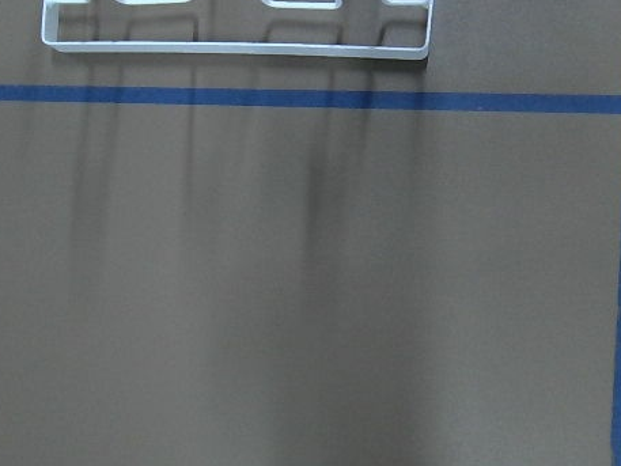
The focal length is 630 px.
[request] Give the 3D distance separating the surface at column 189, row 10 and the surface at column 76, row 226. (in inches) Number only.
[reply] 5.7
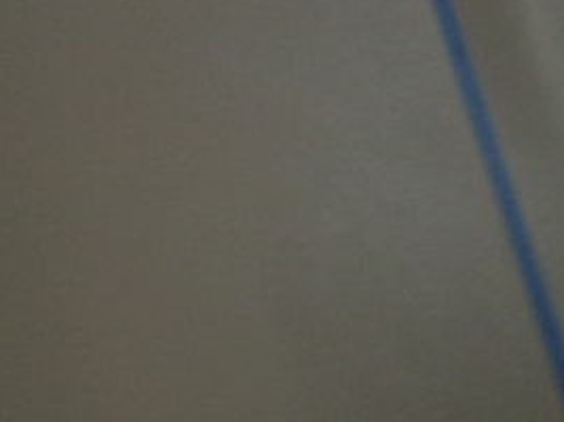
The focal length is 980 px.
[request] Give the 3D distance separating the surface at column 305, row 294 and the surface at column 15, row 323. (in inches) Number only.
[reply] 4.7
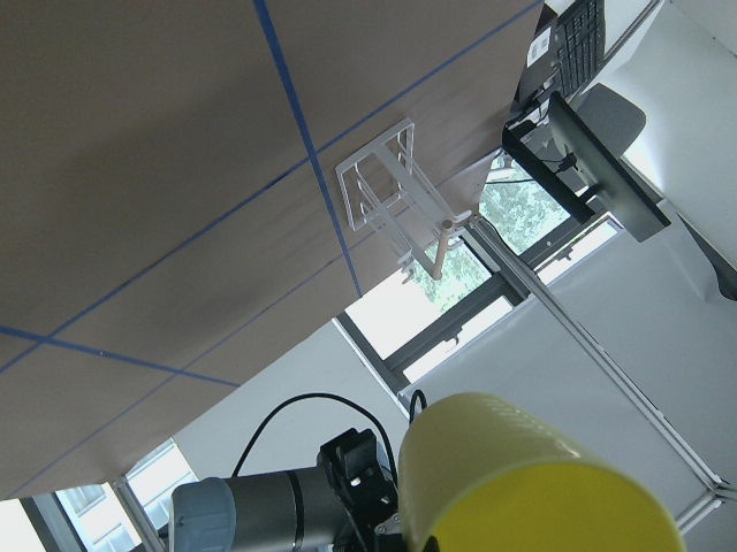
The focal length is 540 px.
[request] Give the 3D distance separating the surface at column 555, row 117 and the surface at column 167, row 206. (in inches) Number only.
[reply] 31.2
